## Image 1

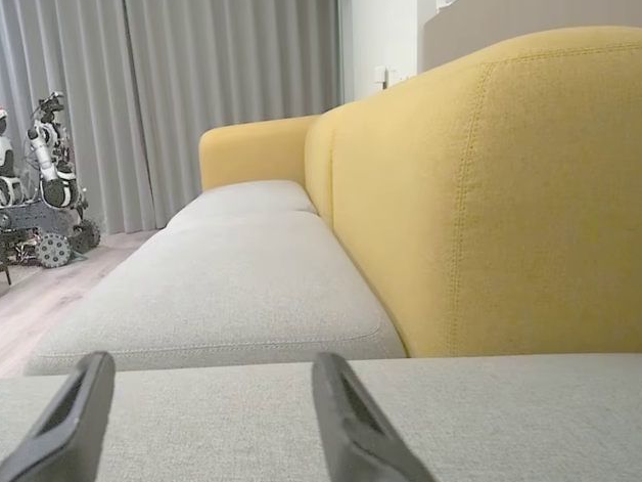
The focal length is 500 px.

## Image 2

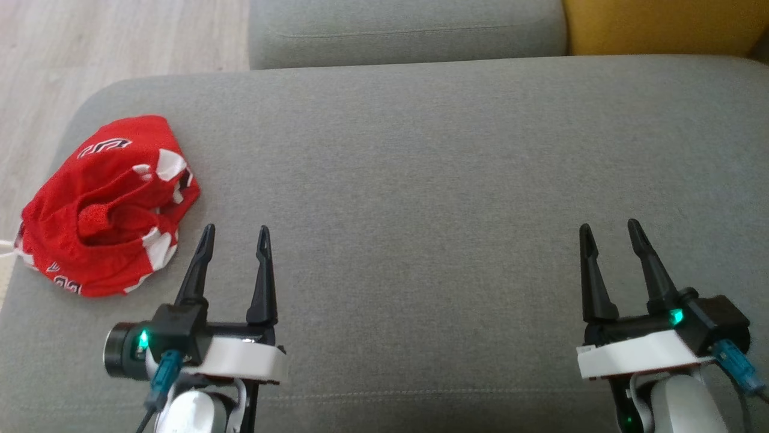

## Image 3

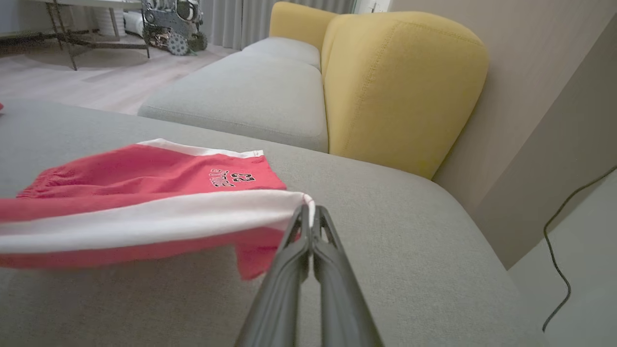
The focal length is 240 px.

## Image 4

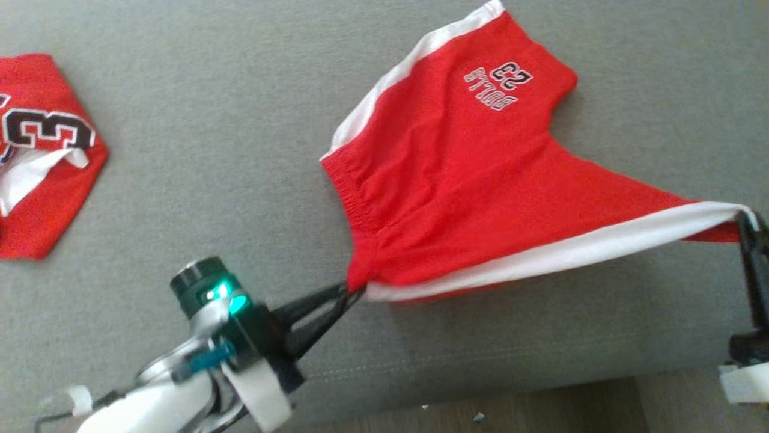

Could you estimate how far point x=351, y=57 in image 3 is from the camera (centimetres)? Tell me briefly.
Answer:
70 cm, roughly.
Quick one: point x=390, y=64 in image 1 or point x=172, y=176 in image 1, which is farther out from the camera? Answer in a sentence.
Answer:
The more distant is point x=172, y=176 in image 1.
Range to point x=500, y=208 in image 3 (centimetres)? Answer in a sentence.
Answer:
I'd estimate 54 cm.
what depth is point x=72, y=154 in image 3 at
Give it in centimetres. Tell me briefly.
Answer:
Roughly 35 cm from the viewpoint.
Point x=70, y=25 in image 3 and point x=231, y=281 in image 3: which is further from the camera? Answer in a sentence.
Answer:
Point x=70, y=25 in image 3 is further away.
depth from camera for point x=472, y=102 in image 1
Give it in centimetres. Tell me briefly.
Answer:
63 cm or so.
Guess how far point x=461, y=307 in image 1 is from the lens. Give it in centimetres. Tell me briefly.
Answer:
Somewhere near 65 cm.
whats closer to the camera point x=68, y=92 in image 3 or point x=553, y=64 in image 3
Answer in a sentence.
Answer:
Point x=553, y=64 in image 3 is closer to the camera.
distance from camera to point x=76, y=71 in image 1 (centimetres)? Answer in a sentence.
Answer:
I'd say 360 cm.
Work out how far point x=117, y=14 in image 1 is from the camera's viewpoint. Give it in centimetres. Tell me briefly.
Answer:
Maybe 357 cm.
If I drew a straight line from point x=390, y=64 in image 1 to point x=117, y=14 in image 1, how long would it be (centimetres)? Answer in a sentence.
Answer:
The distance is about 226 cm.
